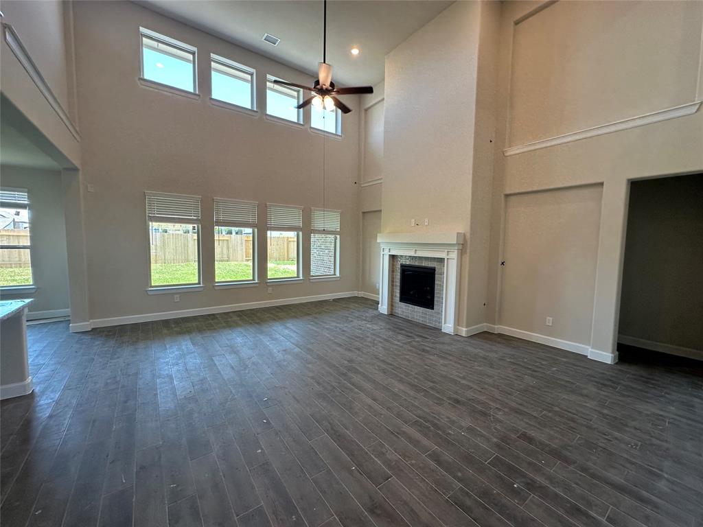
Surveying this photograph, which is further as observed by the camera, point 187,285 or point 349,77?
point 349,77

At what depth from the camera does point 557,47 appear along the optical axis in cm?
393

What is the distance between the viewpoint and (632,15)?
3.29 m

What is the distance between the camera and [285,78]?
20.4 ft

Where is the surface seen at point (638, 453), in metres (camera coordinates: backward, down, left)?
(-2.00, 1.34, -2.02)

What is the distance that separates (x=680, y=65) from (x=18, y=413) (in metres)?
7.14

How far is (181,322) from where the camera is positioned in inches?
198

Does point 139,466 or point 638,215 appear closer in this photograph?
point 139,466

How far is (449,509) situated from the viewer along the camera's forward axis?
155 cm

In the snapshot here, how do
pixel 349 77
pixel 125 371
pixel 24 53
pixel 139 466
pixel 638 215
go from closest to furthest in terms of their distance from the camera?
pixel 139 466 → pixel 24 53 → pixel 125 371 → pixel 638 215 → pixel 349 77

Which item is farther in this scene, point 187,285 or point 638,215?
point 187,285

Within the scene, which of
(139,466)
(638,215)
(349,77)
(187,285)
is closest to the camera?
(139,466)

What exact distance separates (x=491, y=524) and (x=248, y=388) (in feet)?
7.22

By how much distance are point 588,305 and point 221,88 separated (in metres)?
7.27

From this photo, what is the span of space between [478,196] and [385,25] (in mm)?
3471

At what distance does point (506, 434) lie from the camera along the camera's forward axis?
217cm

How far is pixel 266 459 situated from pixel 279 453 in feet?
0.29

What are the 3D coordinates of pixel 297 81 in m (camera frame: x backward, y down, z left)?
(-6.41, -4.13, 1.22)

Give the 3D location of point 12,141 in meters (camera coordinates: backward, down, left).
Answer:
(-3.57, -1.54, 4.28)

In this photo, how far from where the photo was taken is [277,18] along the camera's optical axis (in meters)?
4.87

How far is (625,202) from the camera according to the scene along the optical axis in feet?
11.1

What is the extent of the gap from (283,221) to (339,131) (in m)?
2.82

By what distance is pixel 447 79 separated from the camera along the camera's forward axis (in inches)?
183
